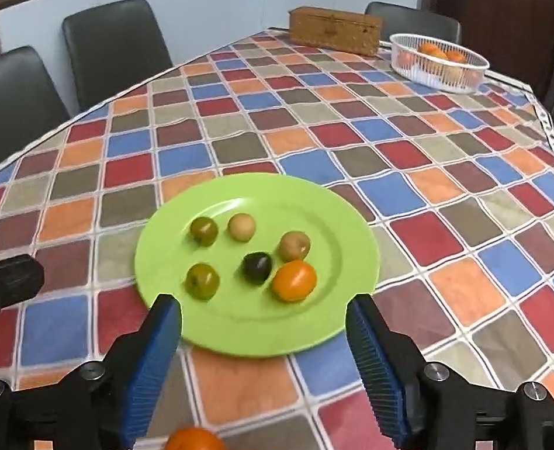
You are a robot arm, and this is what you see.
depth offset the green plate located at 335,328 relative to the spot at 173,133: -25.2 cm
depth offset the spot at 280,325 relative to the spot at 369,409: 3.8 cm
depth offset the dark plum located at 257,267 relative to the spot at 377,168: -16.7 cm
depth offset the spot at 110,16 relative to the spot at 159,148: 46.8 cm
